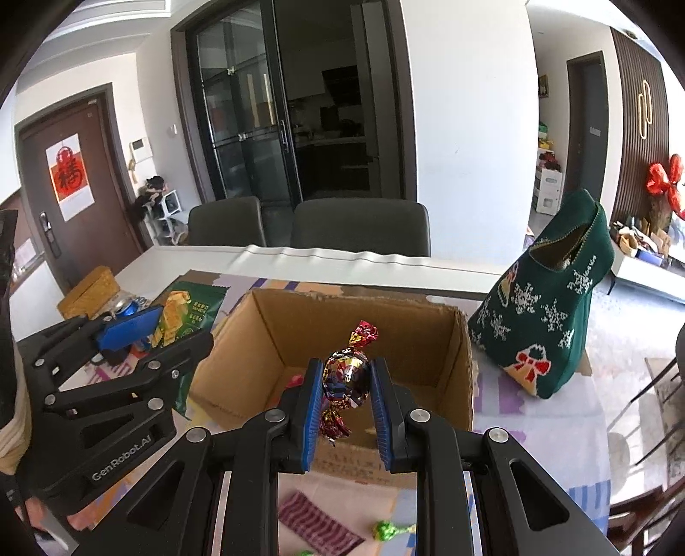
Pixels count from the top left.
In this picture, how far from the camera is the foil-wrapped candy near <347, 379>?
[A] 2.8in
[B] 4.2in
[B] 4.2in
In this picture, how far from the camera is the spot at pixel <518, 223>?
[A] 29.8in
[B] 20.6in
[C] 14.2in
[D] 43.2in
[D] 43.2in
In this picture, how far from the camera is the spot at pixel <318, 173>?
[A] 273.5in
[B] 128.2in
[B] 128.2in
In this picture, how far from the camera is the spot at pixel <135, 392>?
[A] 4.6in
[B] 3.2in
[B] 3.2in
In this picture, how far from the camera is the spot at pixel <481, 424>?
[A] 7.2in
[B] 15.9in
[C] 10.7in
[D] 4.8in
[C] 10.7in
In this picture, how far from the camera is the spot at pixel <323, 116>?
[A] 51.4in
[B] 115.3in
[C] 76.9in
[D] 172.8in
[B] 115.3in
